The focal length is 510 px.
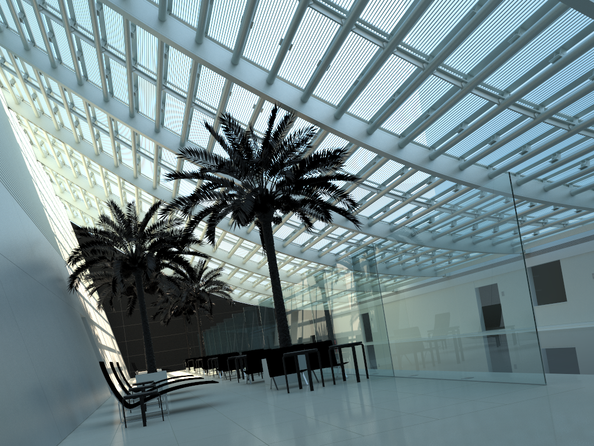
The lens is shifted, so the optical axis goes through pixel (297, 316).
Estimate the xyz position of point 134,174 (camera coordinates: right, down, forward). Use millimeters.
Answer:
(-7380, -6489, 23021)

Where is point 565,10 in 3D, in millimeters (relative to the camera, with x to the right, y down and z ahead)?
(4421, -5034, 8317)

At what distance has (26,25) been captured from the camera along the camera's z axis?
16.2m

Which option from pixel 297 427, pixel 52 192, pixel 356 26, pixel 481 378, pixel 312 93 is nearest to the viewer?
pixel 297 427

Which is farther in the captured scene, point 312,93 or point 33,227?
point 33,227

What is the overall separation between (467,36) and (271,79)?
4971mm

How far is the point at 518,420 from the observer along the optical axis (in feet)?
14.6

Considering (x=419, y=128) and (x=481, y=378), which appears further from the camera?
(x=419, y=128)

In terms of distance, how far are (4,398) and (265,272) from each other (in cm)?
2572

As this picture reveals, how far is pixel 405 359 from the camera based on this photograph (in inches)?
368

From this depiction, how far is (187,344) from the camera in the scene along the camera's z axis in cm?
3880

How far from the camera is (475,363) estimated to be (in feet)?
24.1

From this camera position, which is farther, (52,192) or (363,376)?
(52,192)

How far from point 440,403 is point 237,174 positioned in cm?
802

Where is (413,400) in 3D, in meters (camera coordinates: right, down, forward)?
(1.50, 1.07, 6.53)

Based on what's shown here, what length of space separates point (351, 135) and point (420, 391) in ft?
27.3

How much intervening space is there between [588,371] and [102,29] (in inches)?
586

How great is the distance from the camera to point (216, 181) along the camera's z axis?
12462 millimetres

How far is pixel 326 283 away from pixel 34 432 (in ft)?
25.6

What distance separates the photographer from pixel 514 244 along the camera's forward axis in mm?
6300

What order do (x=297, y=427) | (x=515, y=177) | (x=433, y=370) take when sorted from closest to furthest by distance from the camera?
1. (x=297, y=427)
2. (x=433, y=370)
3. (x=515, y=177)

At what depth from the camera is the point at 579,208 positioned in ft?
50.4

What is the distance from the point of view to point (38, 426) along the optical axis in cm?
676
